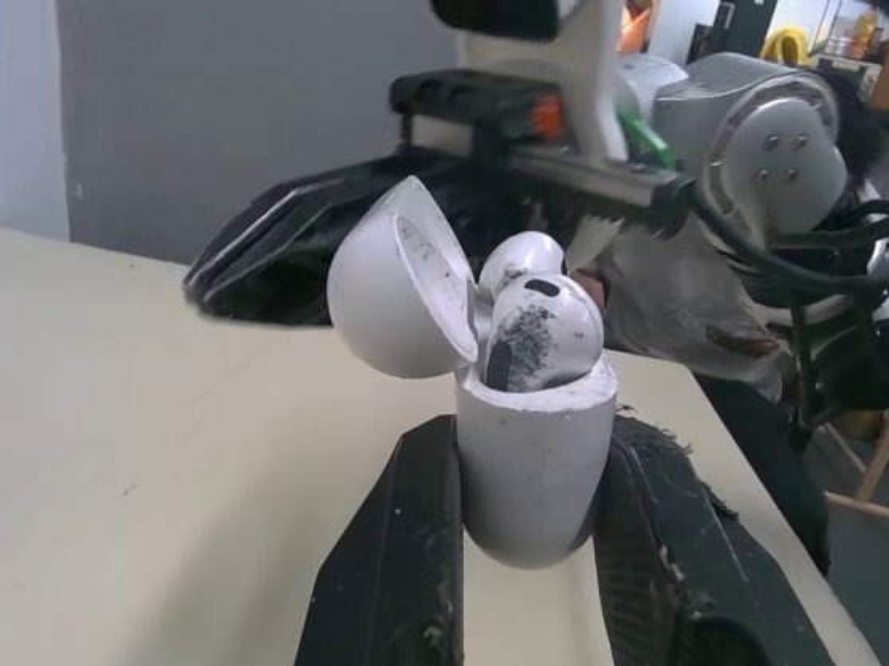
how far away is the earbud at (x=544, y=346) from the camera in this shot
Measure in centimetres. -> 7.4 centimeters from the camera.
Edge to edge, how wide is the earbud at (x=544, y=346)? Measure in centimetres. -> The earbud at (x=544, y=346): about 1.3 centimeters.
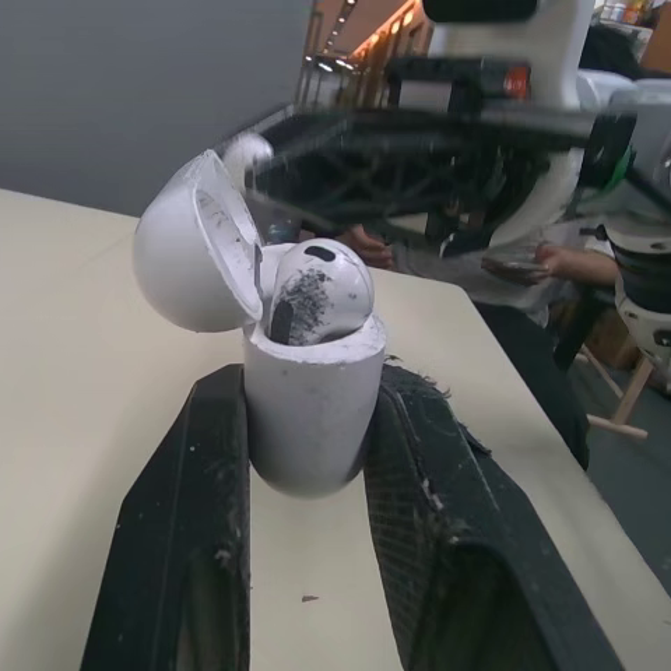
how far away is the earbud at (x=323, y=294) from the camera in this shot
Measure in centimetres. -> 7.4 centimeters from the camera.
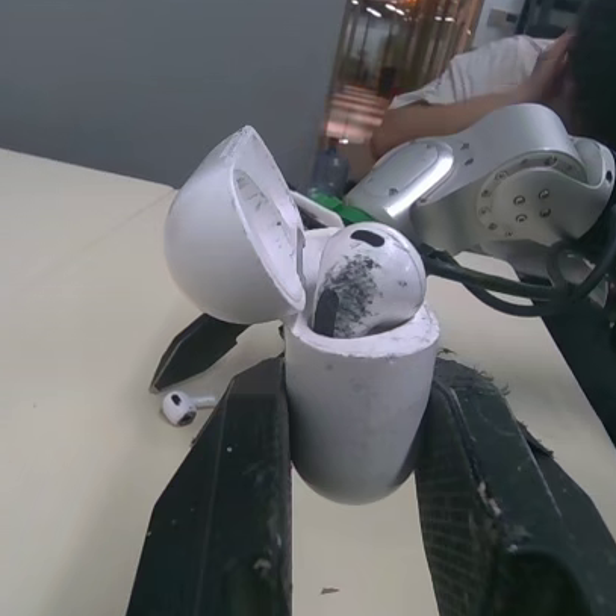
how far away is the earbud at (x=371, y=282) from the camera in this shot
Measure in centimetres. -> 7.4 centimeters from the camera.
